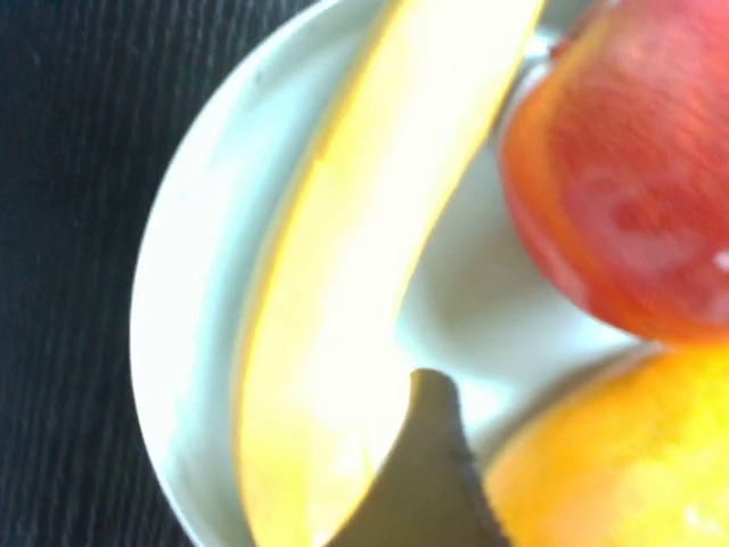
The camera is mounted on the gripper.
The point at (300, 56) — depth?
~167 millimetres
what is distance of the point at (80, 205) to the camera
~179 millimetres
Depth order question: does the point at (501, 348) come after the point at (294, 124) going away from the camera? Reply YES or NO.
YES
